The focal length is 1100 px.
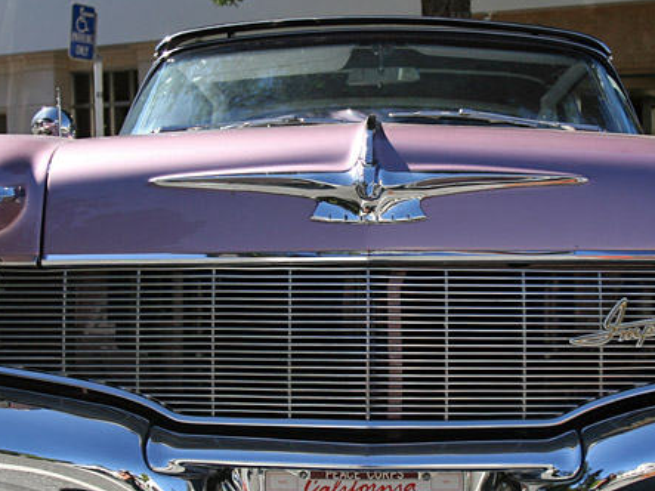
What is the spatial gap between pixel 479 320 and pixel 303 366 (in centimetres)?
37

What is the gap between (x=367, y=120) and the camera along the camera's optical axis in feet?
7.82

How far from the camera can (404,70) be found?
3.36m

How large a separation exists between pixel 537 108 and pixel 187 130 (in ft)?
3.41

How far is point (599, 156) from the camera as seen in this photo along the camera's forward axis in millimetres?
2303

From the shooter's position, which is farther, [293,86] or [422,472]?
[293,86]

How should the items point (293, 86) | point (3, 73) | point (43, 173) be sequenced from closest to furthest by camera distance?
point (43, 173) < point (293, 86) < point (3, 73)

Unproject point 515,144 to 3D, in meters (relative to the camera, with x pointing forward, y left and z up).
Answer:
(2.35, -0.41, 0.22)

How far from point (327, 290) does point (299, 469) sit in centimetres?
38

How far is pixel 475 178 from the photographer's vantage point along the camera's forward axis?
2188mm

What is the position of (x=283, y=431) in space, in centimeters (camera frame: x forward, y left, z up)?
(225, 9, -38)

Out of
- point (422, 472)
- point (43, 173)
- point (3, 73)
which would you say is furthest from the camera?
point (3, 73)

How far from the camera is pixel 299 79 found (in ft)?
11.0

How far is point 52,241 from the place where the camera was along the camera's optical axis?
2333 millimetres

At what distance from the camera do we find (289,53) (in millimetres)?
3499

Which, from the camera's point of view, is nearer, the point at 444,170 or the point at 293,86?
the point at 444,170

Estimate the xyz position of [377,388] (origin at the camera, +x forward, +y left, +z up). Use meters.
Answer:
(2.22, -0.10, -0.29)

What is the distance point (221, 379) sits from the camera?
228cm

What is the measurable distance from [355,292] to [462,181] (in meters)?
0.31

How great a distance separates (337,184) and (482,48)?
147 centimetres

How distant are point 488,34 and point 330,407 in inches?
67.7

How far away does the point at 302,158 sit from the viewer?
2275 mm

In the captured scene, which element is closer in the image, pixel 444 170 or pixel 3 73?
pixel 444 170
